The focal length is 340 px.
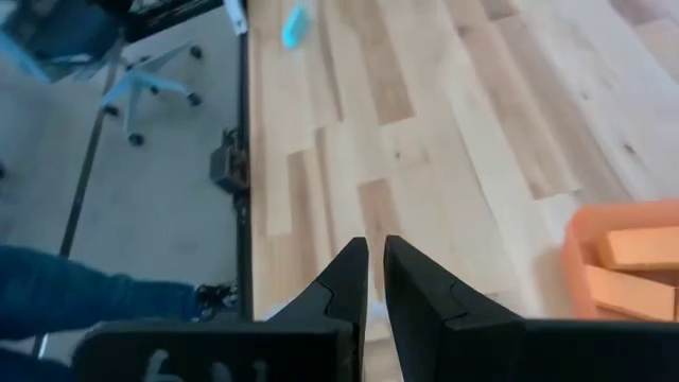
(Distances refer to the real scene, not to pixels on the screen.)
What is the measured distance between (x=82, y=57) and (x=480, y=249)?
192.9 centimetres

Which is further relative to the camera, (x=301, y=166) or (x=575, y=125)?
(x=301, y=166)

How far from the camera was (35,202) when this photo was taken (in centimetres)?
200.8

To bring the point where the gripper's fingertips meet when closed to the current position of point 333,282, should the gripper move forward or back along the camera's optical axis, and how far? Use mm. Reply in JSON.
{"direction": "back", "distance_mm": 37}

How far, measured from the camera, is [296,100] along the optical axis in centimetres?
51.0

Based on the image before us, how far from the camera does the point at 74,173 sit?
2.018m

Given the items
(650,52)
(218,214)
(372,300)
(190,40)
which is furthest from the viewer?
(190,40)

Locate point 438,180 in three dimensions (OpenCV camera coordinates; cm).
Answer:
(10.8, -1.5, 38.9)

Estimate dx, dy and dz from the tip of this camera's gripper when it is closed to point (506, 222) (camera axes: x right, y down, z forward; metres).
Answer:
(0.155, 0.010, 0.238)

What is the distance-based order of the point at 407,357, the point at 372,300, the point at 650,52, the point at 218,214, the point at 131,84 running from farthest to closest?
1. the point at 131,84
2. the point at 218,214
3. the point at 650,52
4. the point at 372,300
5. the point at 407,357

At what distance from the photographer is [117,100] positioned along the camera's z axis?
2.195 meters

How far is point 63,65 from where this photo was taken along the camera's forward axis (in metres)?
1.593

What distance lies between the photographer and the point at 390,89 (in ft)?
1.529

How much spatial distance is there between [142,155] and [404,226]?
1946mm

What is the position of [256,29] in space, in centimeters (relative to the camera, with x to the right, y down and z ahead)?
(-15.9, -30.1, 62.1)

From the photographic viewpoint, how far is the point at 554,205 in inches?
13.41

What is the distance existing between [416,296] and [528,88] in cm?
41.7

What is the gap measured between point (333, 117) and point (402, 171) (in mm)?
134

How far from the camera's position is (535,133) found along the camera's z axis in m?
0.379

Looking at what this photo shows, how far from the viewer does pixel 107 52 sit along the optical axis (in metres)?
1.585

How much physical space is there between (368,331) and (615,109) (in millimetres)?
351

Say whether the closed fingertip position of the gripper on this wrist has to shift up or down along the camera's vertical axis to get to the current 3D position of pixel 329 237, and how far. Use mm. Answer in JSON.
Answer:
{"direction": "down", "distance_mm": 31}

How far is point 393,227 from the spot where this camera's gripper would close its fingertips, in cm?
27.5

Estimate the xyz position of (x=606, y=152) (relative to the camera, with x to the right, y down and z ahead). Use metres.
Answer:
(0.269, -0.043, 0.348)

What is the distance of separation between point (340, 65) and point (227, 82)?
5.397 feet

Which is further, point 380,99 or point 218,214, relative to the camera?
point 218,214

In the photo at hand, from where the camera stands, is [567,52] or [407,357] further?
[567,52]
